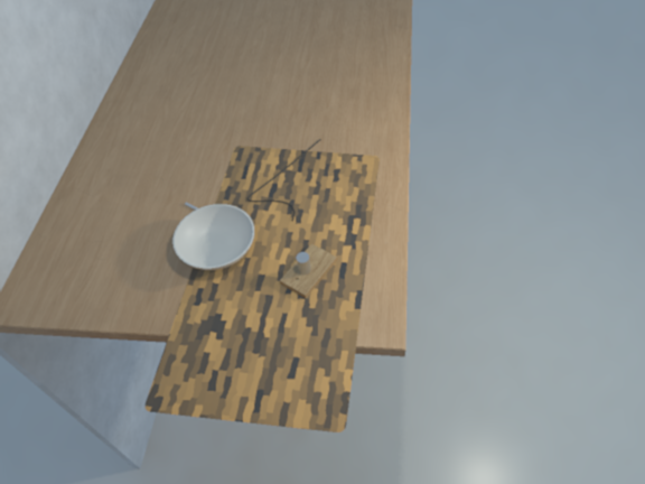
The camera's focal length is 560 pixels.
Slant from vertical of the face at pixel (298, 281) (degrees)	89
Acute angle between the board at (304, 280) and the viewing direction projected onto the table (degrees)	40
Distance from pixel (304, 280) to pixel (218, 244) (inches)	7.8
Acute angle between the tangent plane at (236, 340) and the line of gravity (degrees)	90
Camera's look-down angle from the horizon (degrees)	53
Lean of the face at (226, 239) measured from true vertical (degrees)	89
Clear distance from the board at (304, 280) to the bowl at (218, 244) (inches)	3.3
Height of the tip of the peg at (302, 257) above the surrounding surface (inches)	1.6
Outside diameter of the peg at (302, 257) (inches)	1.0
